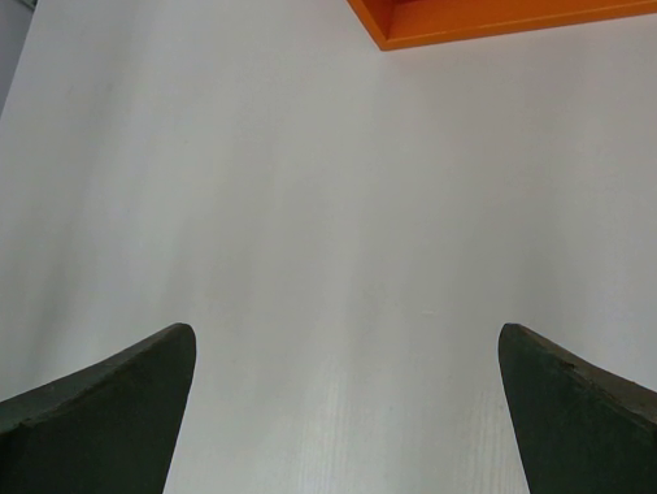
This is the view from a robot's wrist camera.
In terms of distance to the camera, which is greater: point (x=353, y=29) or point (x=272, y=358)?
Point (x=353, y=29) is further.
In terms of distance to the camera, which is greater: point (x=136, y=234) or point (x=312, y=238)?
Point (x=136, y=234) is further.
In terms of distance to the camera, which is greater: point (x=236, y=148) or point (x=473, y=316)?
Point (x=236, y=148) is further.
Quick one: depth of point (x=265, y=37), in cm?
It's 54.3 centimetres away.
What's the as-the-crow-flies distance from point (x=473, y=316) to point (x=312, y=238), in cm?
Around 15.4 centimetres, point to point.
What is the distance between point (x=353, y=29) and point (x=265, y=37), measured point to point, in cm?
Just about 11.0 centimetres.
